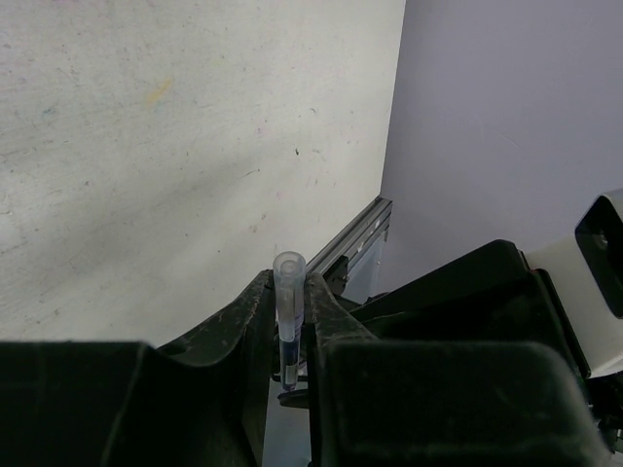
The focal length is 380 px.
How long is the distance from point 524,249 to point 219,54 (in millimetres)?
583

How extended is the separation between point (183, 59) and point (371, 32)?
0.291 meters

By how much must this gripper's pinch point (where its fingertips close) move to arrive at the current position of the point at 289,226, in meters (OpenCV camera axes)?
(-0.010, -0.028, 0.260)

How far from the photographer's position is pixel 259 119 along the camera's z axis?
1.016 ft

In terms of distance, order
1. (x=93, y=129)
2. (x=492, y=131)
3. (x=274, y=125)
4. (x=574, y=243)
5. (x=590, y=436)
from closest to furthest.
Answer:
(x=590, y=436)
(x=574, y=243)
(x=93, y=129)
(x=274, y=125)
(x=492, y=131)

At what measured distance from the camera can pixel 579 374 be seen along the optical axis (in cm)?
16.0

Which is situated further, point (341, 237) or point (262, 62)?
point (341, 237)

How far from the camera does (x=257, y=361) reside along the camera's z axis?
94mm

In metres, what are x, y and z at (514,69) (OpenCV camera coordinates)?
(0.287, -0.229, 0.517)

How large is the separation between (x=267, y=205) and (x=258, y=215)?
0.014 m

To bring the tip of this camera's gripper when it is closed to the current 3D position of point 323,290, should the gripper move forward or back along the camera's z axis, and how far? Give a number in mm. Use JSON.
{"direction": "back", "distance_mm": 30}

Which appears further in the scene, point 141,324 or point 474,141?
point 474,141

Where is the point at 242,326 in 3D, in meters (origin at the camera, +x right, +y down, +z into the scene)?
(-0.014, 0.021, 0.090)

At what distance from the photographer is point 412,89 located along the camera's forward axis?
1.946 feet

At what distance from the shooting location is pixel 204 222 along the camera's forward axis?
0.289 meters

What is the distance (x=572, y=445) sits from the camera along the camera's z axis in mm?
29

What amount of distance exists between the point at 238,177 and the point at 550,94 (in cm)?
45.9

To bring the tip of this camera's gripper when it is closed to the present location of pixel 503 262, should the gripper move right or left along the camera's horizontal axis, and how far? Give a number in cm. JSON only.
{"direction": "right", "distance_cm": 9.6}

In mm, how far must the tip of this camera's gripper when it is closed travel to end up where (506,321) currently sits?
104

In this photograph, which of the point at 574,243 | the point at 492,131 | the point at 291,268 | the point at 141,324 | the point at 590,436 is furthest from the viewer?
the point at 492,131

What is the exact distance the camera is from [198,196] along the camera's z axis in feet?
0.899

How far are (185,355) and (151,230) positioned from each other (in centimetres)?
19.4

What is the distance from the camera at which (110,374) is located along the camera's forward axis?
0.033 m

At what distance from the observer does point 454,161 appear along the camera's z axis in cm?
61.8

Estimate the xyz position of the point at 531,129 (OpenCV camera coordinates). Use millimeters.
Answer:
(326, -154, 542)

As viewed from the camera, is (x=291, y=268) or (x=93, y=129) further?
(x=93, y=129)
